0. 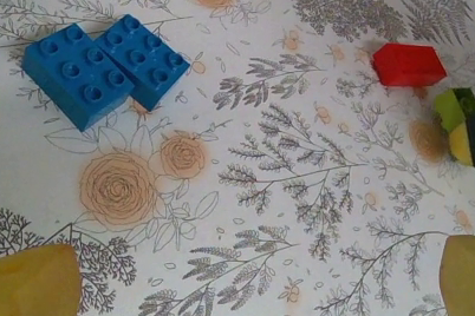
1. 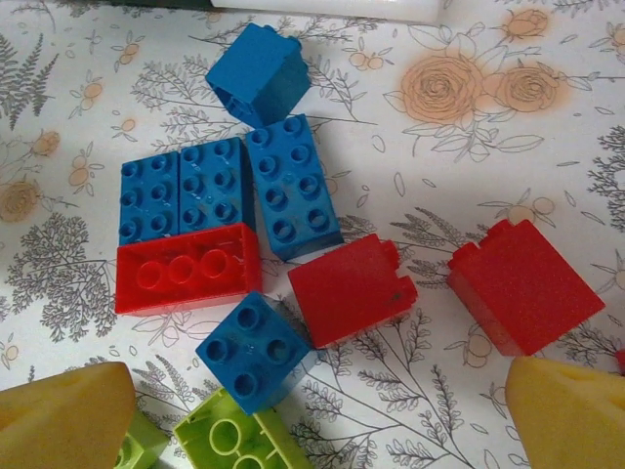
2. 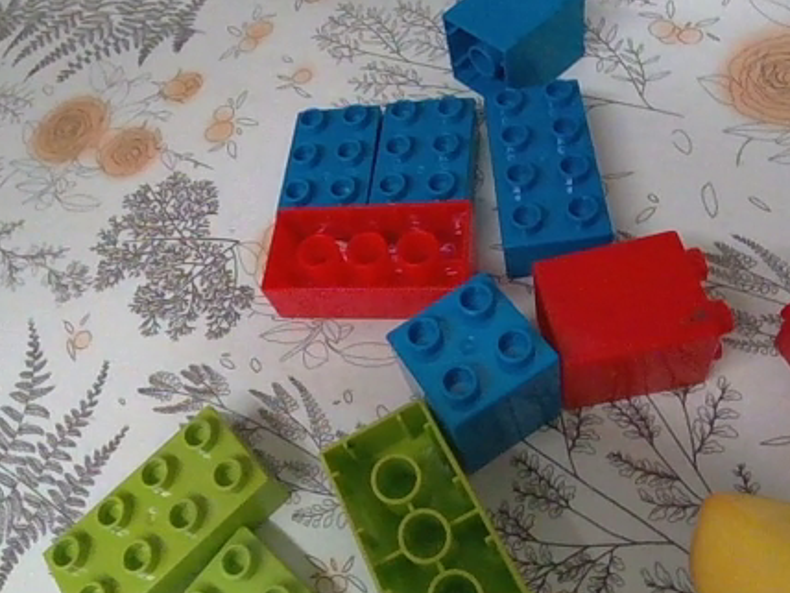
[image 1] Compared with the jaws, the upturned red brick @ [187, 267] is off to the left.
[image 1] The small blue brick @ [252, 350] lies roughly 50 millimeters from the fingertips.
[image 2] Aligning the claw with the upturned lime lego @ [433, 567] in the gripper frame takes 25 millimeters right and 69 millimeters down.
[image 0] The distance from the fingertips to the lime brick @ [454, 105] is 339 millimeters.
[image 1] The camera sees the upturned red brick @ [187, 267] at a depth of 173 millimeters.
